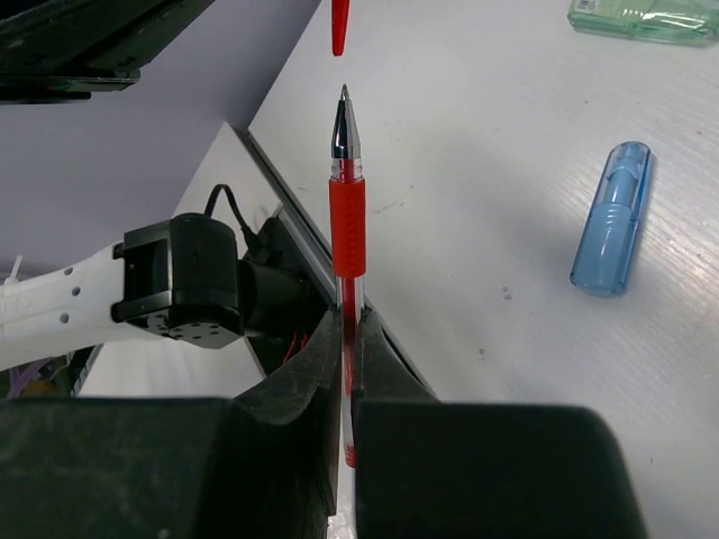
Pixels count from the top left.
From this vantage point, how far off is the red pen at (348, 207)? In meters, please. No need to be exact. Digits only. 0.13
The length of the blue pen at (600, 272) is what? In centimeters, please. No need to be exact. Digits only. 9
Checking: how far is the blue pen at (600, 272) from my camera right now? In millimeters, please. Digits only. 231
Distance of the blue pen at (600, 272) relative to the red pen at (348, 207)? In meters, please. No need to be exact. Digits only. 0.17
